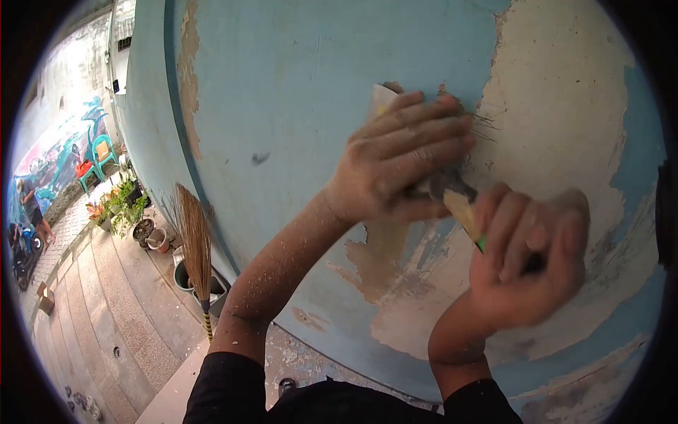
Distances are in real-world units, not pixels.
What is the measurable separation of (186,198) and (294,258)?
720 mm

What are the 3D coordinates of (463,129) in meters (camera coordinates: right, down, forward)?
(0.097, -0.067, 0.142)

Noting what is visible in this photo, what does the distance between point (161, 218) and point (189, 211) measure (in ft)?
6.756

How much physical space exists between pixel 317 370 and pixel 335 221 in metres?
1.445

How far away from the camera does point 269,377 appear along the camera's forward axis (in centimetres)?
112.4

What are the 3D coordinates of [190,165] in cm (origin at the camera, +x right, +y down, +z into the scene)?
(-46.4, -15.2, 54.3)

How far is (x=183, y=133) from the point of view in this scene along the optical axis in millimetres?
475

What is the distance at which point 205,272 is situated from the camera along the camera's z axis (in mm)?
825

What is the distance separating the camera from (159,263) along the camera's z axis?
1508mm

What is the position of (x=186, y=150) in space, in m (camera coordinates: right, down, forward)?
(-0.461, -0.191, 0.510)

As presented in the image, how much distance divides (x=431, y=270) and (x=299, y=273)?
19.5cm

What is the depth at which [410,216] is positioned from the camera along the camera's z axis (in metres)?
0.187

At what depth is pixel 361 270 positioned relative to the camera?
40.1 centimetres

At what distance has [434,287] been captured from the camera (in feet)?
1.065

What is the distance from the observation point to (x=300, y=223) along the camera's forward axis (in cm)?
24.4

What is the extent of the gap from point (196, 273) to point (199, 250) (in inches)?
6.25

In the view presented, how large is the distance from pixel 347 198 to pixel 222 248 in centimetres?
84.6

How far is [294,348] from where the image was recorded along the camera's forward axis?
129.8cm
